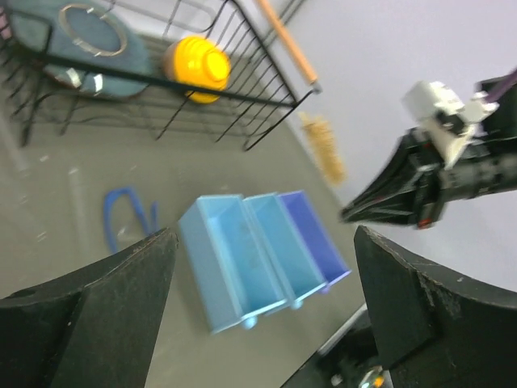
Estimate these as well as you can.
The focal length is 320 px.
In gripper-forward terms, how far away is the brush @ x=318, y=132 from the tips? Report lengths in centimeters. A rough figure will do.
That'd be 16 cm.
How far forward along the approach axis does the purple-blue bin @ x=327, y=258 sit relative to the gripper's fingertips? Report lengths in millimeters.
191 mm or so.
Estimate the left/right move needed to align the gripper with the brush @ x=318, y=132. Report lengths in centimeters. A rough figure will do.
Estimate: 5 cm to the right.
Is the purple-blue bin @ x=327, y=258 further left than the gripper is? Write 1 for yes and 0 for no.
0
